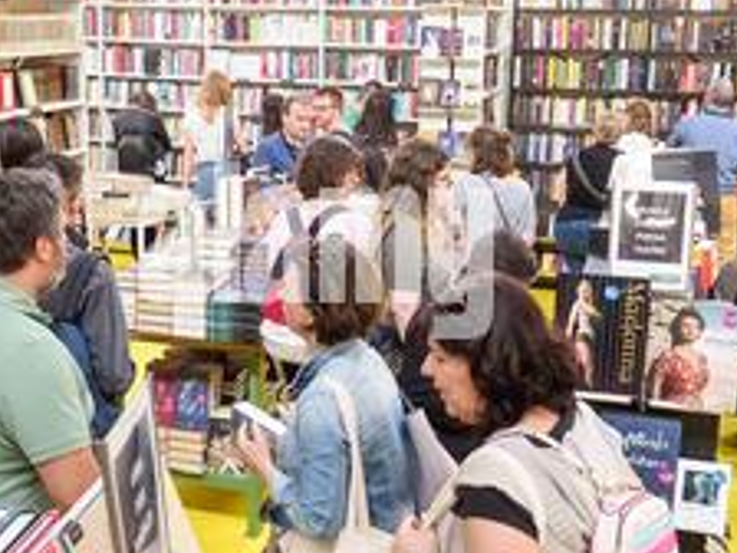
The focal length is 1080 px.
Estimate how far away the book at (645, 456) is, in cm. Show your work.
Opposite edges: (665, 417), (665, 502)
Real size ≈ 24.5 cm
Size in the image = 502 − 417 = 85 px
Depth = focal length × real size ÷ size in the image = 1080 × 24.5 ÷ 85 = 311.3 cm
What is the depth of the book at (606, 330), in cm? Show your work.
Opposite edges: (606, 277), (606, 394)
Real size ≈ 35.0 cm
Size in the image = 394 − 277 = 117 px
Depth = focal length × real size ÷ size in the image = 1080 × 35.0 ÷ 117 = 323.1 cm
